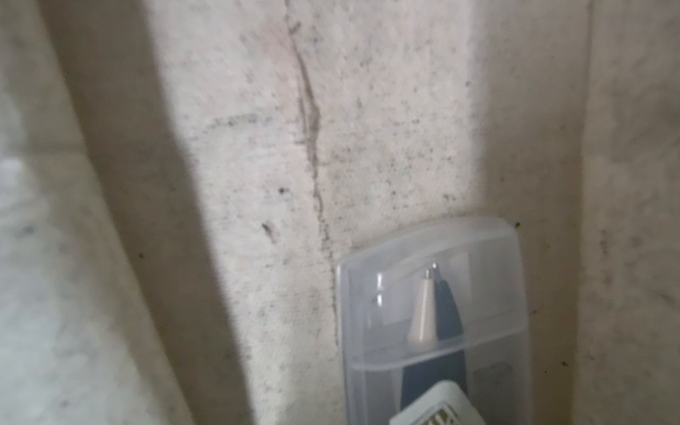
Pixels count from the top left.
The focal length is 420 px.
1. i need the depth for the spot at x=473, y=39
From the lens, the spot at x=473, y=39 is about 9.4 centimetres away.
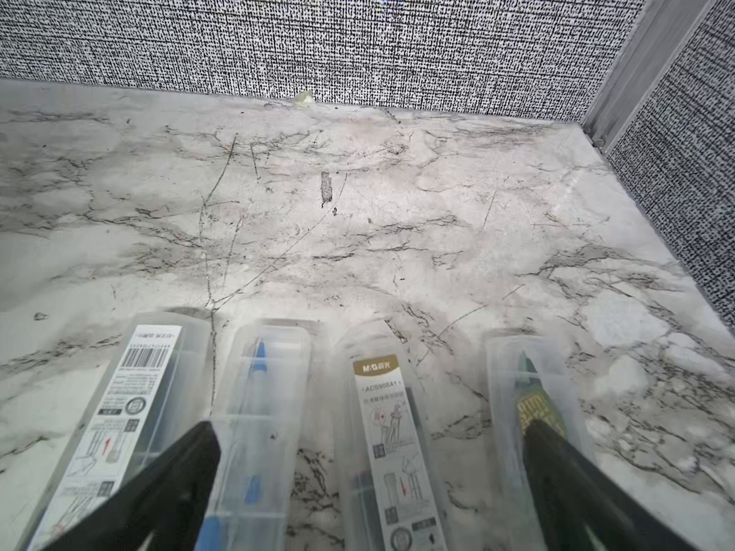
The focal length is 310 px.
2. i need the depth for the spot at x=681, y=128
From the lens, the spot at x=681, y=128 is about 31.9 centimetres away.
